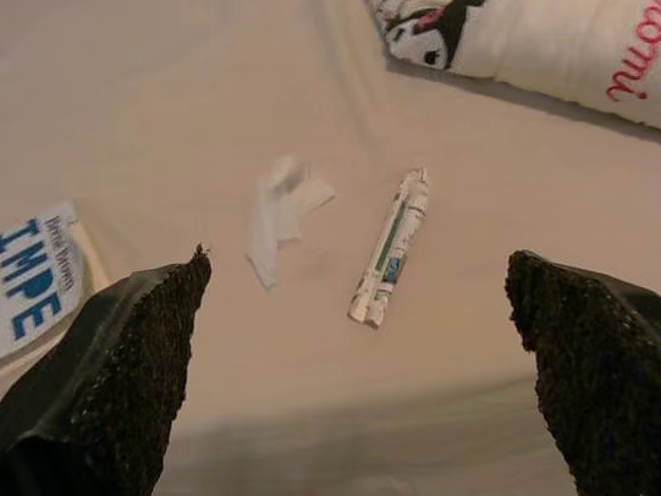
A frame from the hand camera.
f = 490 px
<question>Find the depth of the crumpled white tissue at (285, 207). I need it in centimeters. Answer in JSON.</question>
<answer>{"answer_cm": 43.2}</answer>
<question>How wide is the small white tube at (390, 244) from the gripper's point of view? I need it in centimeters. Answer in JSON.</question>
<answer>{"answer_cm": 2.5}</answer>
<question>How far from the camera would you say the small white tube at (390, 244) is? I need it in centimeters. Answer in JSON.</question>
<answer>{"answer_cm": 39.6}</answer>
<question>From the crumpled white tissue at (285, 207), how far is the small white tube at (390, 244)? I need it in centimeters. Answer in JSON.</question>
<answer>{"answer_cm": 9.9}</answer>
